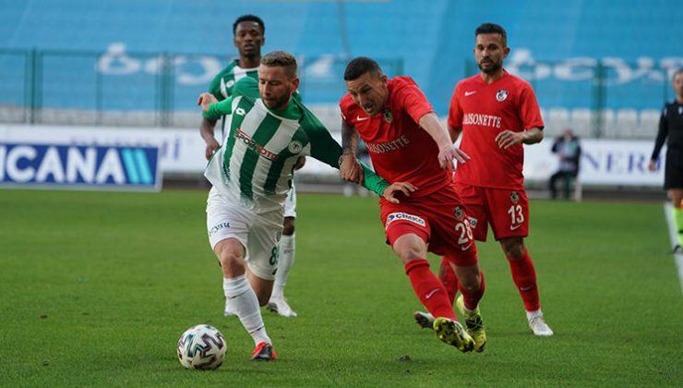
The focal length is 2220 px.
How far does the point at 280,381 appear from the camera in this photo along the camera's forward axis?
1254 cm

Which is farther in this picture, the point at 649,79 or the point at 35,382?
the point at 649,79

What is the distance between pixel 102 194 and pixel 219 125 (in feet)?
14.7

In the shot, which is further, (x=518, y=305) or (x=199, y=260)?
(x=199, y=260)

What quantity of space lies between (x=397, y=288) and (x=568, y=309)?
3.18 m

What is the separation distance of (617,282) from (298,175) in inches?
1400

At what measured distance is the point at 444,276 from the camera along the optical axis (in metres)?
17.5

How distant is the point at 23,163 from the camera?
50312 mm

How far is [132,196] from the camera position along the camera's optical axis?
167 ft

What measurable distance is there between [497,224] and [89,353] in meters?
3.98

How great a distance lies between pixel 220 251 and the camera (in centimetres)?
1415

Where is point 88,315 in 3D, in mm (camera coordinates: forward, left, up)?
(17703, 2022, -969)

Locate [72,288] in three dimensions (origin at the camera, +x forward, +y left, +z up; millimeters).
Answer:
(21078, 2556, -899)

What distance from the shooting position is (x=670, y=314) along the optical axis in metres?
19.3

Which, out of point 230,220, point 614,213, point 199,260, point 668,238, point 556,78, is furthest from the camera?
point 556,78

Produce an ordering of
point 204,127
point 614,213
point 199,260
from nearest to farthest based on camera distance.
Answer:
point 204,127, point 199,260, point 614,213

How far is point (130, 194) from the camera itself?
5228cm

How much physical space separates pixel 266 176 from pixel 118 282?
7.75 meters

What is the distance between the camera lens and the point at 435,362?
14219 millimetres

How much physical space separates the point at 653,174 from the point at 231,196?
41.2m

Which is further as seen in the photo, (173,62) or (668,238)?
(173,62)

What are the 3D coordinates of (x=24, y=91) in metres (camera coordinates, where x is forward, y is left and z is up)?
(64.25, 9.18, 2.95)

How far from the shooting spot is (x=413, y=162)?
47.5ft
